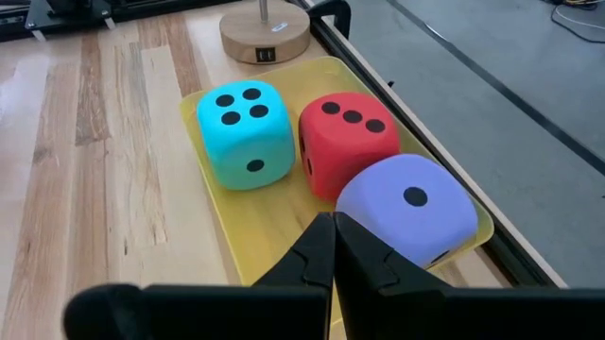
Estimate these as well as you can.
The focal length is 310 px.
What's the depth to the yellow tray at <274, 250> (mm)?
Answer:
approximately 283 mm
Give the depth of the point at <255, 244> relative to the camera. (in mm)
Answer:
approximately 287 mm
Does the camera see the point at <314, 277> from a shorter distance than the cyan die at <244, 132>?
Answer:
yes
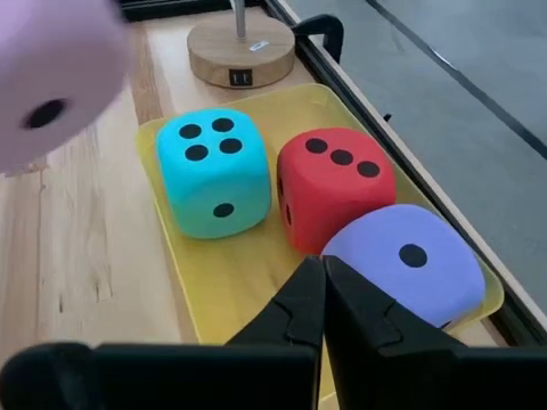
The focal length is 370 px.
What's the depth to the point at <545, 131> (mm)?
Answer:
approximately 1739 mm
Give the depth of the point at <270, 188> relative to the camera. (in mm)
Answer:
approximately 304 mm
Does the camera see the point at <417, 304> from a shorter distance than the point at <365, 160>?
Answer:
yes
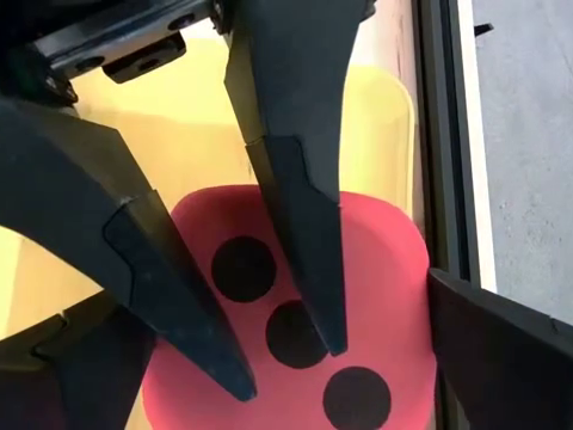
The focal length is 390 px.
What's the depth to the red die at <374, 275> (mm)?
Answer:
approximately 99 mm
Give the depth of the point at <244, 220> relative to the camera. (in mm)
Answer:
approximately 99 mm
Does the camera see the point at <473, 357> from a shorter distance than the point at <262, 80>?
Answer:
no
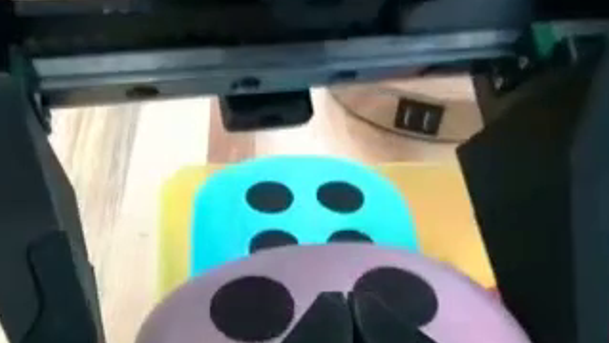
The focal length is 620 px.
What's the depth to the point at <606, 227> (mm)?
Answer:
approximately 119 mm
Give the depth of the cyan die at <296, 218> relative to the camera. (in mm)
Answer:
approximately 211 mm
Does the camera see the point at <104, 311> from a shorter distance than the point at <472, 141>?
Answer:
no
